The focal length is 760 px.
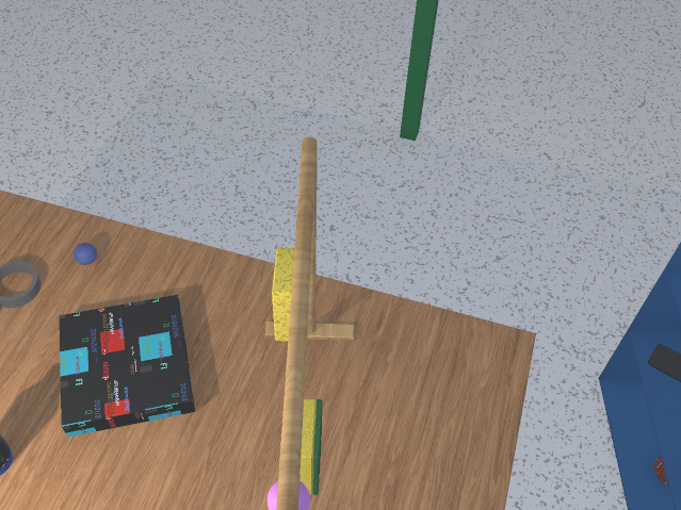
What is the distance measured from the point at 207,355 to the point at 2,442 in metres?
0.36

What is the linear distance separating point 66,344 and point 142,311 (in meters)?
0.14

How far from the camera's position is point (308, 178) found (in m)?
0.95

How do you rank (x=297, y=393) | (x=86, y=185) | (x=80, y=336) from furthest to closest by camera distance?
(x=86, y=185), (x=80, y=336), (x=297, y=393)

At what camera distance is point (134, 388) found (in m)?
1.25

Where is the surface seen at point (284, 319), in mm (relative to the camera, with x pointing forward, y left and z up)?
(966, 72, -83)

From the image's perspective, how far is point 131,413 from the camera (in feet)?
4.02

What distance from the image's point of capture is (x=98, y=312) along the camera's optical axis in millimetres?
1339

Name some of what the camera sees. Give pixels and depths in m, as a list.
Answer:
- ball (85, 253): 1.425 m
- box (124, 365): 1.274 m

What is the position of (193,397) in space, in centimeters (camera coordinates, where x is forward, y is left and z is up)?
(128.8, 25.2, -24.4)

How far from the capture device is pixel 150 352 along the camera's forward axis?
1.29 meters

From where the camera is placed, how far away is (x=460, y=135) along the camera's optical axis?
283.2 cm

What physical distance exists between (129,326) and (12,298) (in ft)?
0.79

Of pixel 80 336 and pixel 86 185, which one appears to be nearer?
pixel 80 336

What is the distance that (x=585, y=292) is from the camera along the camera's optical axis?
2402mm

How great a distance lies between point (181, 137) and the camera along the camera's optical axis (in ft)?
9.13

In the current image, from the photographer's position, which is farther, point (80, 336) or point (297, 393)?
point (80, 336)

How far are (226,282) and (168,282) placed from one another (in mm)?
110
